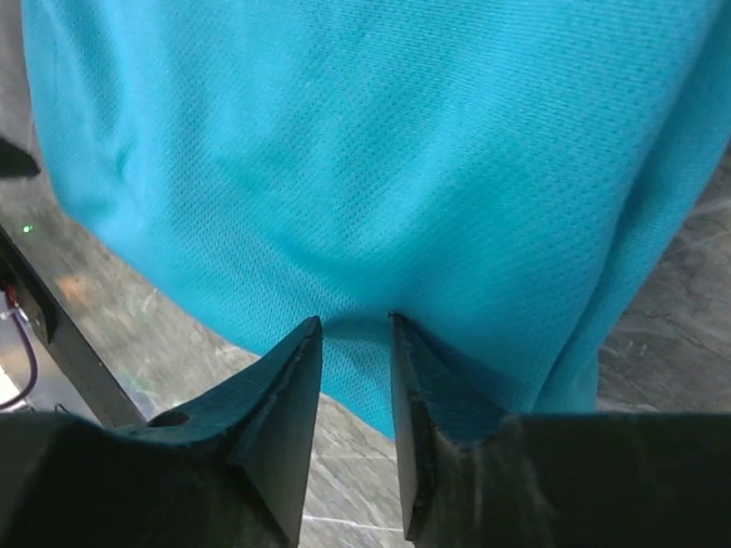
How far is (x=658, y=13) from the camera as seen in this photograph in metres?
0.074

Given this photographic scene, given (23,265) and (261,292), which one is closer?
(261,292)

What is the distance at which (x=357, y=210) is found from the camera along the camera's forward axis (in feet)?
0.418

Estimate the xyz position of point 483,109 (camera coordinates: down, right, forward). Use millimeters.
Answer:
(-33, 23, 97)

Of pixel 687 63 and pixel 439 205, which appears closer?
pixel 687 63

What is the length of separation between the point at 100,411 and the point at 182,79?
0.450 m

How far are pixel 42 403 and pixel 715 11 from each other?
886mm

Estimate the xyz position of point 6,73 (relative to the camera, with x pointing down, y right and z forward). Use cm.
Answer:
(-12.2, -21.8, 29.7)

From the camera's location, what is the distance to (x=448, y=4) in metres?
0.097

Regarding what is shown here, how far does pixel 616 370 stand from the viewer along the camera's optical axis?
120 millimetres

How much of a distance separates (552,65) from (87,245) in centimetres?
33.1

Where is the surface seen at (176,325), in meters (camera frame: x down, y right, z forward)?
(0.030, -0.110, 0.288)

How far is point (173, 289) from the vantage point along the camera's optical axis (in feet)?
0.626

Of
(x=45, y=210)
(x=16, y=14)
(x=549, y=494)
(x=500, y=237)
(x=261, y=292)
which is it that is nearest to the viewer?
(x=549, y=494)

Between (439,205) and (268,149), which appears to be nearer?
(439,205)

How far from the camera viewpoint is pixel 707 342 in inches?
4.07

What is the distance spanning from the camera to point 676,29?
0.240 ft

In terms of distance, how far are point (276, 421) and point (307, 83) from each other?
0.081m

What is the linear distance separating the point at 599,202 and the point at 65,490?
0.088 metres

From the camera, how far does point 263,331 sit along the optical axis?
166 millimetres

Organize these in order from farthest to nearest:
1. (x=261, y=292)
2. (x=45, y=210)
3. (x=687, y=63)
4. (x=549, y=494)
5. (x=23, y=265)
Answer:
1. (x=23, y=265)
2. (x=45, y=210)
3. (x=261, y=292)
4. (x=687, y=63)
5. (x=549, y=494)

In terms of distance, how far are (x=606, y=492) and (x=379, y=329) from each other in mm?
112

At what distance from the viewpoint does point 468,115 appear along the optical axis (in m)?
0.101
